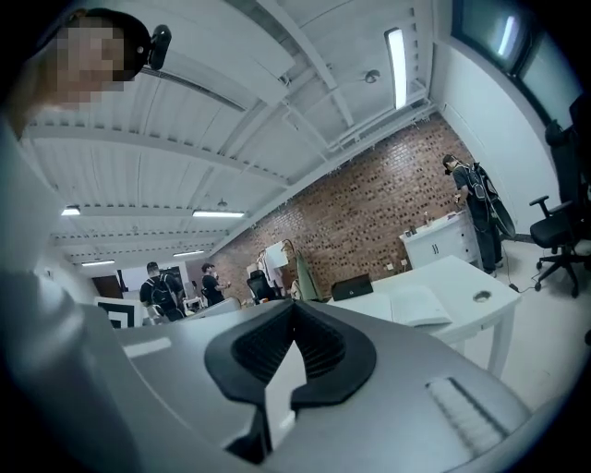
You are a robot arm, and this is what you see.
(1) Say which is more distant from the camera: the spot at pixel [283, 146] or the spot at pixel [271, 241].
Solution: spot at pixel [271, 241]
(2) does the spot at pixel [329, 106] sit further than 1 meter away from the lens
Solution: yes
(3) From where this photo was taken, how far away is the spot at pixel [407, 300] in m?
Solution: 0.43
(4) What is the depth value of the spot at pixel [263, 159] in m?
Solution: 2.23
